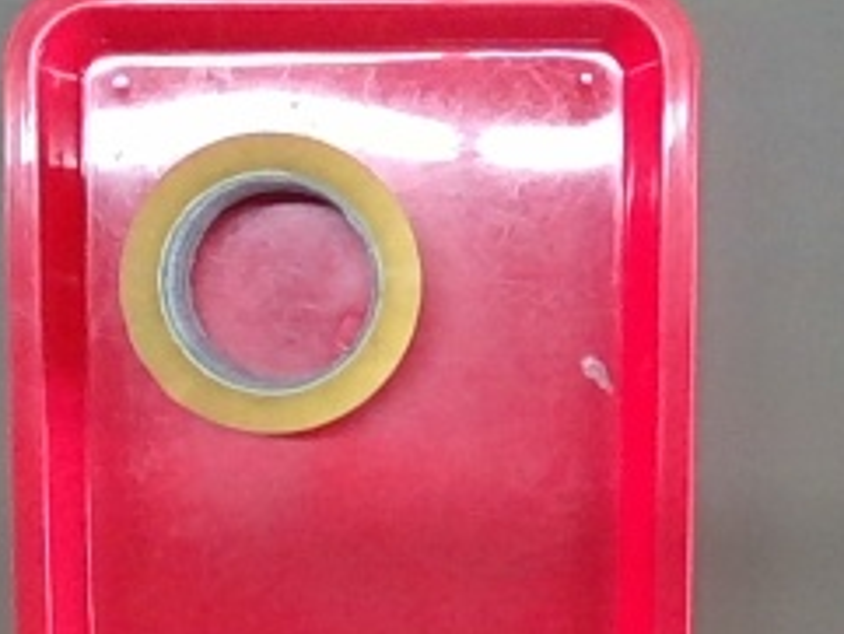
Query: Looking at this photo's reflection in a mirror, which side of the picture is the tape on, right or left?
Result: right
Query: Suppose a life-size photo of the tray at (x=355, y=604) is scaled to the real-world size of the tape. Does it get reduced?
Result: yes
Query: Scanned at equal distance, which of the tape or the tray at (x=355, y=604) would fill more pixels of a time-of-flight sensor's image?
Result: the tray
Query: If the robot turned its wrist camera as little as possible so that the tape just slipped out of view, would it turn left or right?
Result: right
